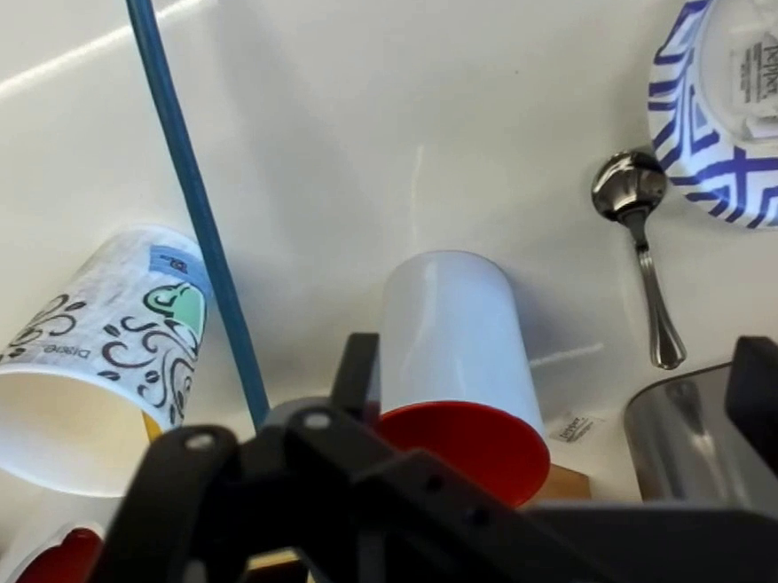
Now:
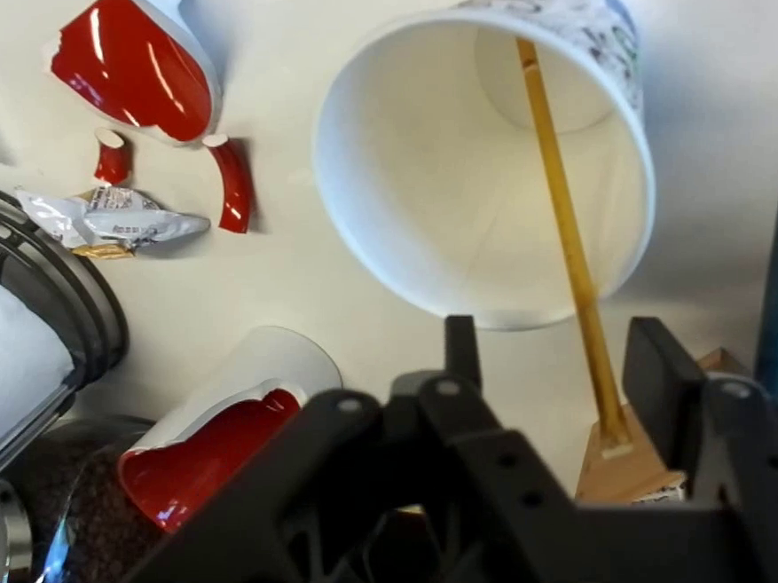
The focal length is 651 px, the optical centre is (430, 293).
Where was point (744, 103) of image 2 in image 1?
[288, 271]
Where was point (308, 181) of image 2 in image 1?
hidden
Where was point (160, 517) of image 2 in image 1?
out of view
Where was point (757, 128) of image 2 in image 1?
[303, 282]
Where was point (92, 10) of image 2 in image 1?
out of view
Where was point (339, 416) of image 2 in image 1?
on the gripper
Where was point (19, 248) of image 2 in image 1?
out of view
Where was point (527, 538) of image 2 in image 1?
on the gripper
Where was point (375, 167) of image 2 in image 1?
[22, 423]
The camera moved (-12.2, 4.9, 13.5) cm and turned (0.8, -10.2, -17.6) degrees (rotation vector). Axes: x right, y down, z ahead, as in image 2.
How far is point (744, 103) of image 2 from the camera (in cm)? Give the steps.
In image 1: (288, 271)
Lens distortion: small
With the camera's turn undone = (288, 271) rotated by (-0.8, 10.2, 17.6) degrees = (416, 257)
Parallax in x = 416 - 744 = -328 px
Pixels from centre = 416 - 430 = -14 px
Depth = (focal length * move right - pixels from centre * move ahead) / parallax = (651 * (-12.2) - (-14) * 13.5) / (-328) = (-7942.2 - (-189)) / (-328) = -7753.2 / (-328) = 23.6 cm
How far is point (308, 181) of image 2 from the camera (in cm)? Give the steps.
In image 1: hidden, so can't triangulate
Estimated depth: about 33.0 cm
